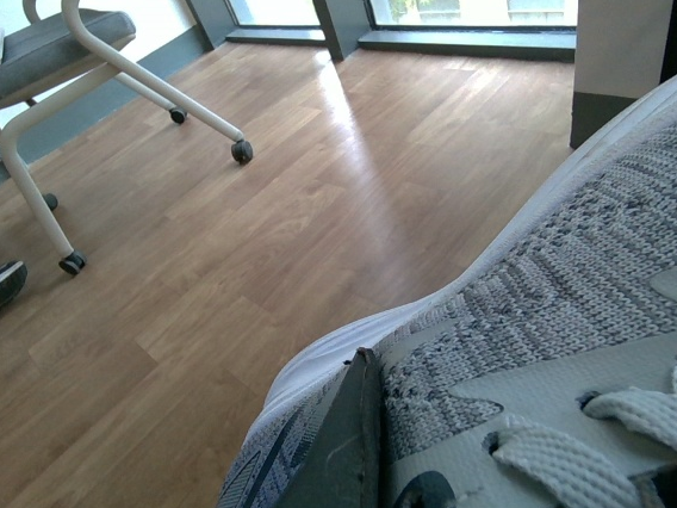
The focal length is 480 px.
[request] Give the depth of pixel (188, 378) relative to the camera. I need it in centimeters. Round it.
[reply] 79 cm
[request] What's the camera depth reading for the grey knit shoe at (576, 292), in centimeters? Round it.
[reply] 8 cm
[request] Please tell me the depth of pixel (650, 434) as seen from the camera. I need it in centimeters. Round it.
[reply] 6 cm
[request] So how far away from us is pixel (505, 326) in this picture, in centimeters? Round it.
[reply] 8 cm
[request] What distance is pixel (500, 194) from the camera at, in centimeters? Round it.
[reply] 87 cm
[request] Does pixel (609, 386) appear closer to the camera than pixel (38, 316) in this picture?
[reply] yep
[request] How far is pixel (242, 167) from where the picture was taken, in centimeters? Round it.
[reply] 127 cm
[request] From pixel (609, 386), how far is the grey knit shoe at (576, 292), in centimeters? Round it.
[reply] 2 cm
